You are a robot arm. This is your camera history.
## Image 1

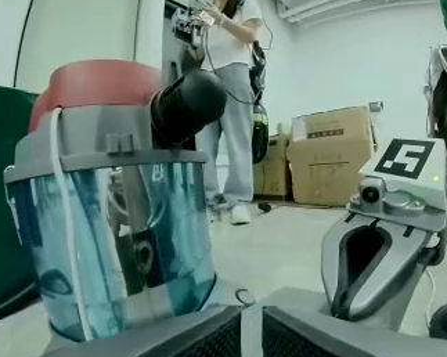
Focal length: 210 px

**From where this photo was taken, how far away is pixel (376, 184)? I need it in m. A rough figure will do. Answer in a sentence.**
The depth is 0.17 m.

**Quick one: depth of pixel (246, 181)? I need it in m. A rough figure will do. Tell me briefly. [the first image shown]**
About 1.17 m from the camera.

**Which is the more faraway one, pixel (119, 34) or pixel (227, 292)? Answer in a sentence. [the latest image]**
I'd go with pixel (119, 34).

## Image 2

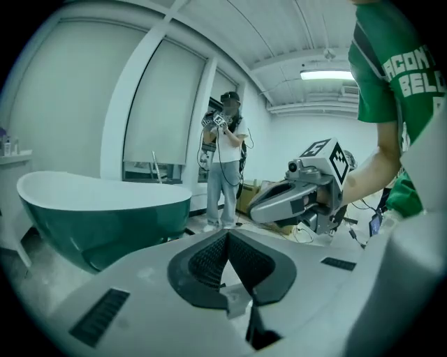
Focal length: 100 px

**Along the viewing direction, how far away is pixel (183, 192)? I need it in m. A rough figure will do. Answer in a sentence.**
Its depth is about 0.88 m.

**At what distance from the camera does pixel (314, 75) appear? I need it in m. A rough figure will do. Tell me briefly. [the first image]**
Maybe 2.72 m.

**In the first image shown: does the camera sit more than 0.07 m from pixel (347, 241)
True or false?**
true

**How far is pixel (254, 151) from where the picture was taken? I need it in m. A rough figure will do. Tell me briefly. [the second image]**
Roughly 2.35 m.

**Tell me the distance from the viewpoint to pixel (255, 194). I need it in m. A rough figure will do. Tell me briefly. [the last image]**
Depth: 1.54 m.

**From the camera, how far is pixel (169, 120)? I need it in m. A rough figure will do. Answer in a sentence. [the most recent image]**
Pixel (169, 120) sits about 1.13 m away.

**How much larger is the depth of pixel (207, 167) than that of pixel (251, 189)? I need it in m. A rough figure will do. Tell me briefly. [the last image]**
0.30 m.

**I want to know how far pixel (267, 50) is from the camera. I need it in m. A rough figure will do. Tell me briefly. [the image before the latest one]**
2.37 m or so.

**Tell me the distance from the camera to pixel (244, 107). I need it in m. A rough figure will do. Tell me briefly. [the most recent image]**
1.81 m, roughly.

